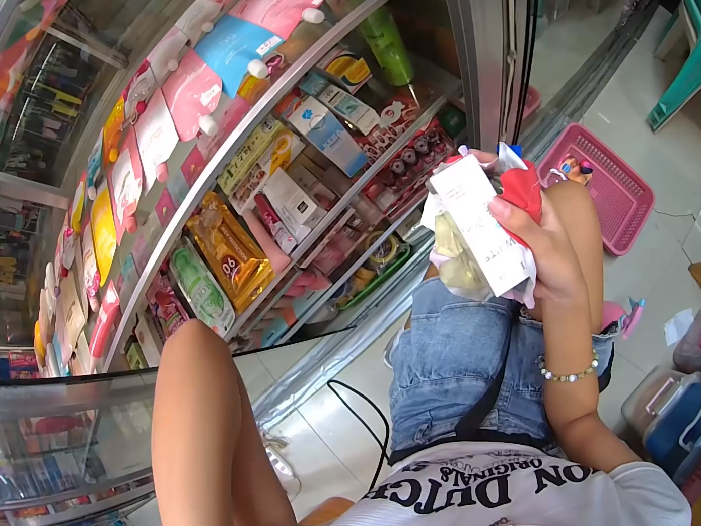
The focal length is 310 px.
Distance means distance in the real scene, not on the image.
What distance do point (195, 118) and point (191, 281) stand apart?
31.4 centimetres

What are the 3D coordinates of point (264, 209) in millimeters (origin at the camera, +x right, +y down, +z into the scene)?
(-122, -75, 423)

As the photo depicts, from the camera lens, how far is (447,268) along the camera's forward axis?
0.250 metres

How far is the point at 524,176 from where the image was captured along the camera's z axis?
0.181 metres

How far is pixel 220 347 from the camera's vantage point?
0.232 meters

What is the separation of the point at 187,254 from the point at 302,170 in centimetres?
23.9

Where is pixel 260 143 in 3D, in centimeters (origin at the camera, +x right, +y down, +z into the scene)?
(-14.0, -18.1, 43.4)

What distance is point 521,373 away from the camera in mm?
353

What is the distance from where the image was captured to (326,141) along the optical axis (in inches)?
11.96

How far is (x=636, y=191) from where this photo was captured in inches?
20.82

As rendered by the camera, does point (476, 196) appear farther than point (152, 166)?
No

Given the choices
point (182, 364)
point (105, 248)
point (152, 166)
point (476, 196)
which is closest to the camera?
point (182, 364)

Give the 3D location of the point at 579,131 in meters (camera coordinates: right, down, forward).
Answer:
(0.584, -0.336, 0.579)

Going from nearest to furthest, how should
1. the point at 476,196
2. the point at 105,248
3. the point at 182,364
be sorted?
the point at 182,364
the point at 476,196
the point at 105,248

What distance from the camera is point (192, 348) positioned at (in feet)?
0.659

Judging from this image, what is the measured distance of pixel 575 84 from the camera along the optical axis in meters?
0.611

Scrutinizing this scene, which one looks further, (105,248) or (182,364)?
(105,248)

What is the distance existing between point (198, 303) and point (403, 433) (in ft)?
1.233

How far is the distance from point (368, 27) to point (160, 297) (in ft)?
1.754

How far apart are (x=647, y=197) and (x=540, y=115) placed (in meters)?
0.373

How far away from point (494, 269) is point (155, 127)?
33.9cm

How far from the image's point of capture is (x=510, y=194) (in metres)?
0.190
